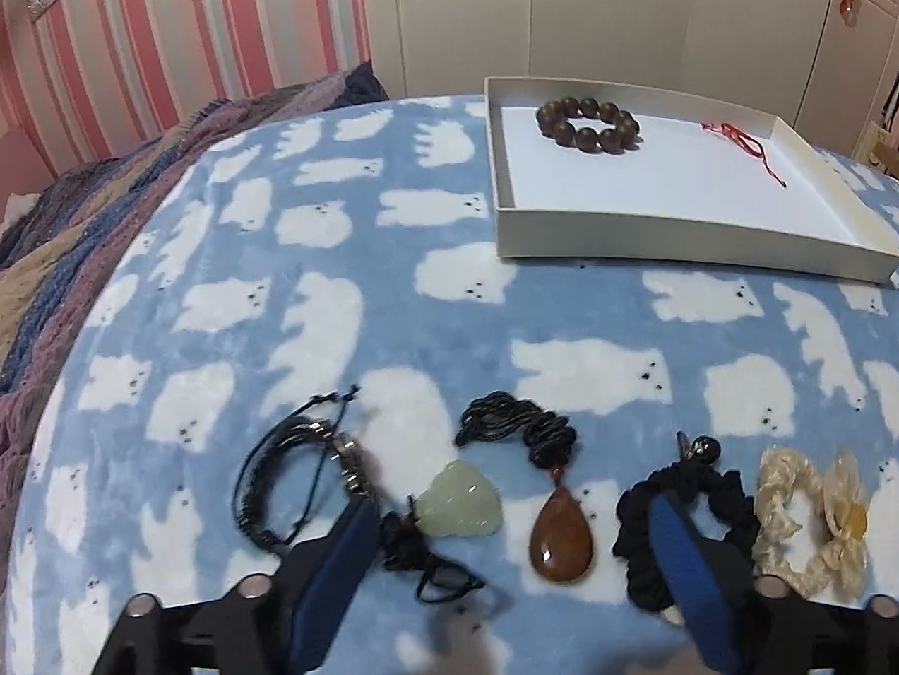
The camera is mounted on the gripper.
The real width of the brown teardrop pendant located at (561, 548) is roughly 26 mm.
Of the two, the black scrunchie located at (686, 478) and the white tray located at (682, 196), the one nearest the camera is the black scrunchie.
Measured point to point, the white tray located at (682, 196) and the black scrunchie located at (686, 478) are 230 mm apart.
